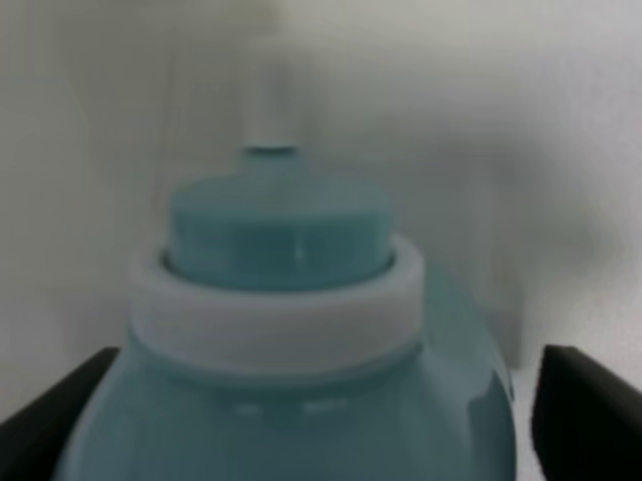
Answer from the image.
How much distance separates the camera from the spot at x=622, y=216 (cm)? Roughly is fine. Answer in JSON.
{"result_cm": 12}
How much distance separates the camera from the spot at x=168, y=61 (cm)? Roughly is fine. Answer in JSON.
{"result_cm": 13}
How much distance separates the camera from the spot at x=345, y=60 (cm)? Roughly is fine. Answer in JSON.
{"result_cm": 12}
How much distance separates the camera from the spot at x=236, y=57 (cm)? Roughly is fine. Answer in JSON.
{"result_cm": 13}
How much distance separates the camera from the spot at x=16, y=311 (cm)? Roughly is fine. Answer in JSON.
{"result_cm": 15}
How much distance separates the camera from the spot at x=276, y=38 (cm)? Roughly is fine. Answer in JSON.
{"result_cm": 12}
